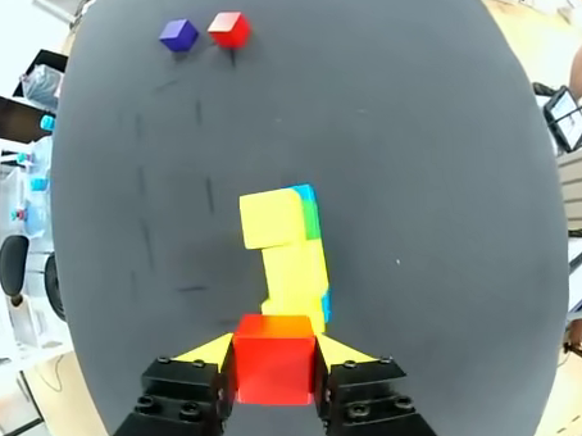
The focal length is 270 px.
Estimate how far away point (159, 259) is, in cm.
26.7
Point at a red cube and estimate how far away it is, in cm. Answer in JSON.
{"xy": [230, 25], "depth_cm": 21.3}
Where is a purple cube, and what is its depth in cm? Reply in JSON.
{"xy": [178, 36], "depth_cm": 23.3}
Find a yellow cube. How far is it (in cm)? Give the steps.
Position in the image: (273, 222)
Endpoints: (241, 223), (303, 213)
Span in the image = sqrt((303 - 241)**2 + (223 - 213)**2) = 63 px
True span ~ 3.5 cm
Distance = focal length * true span / span in the image = 270 * 3.5 / 63 = 15.0 cm
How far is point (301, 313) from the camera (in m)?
0.14
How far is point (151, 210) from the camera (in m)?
0.27
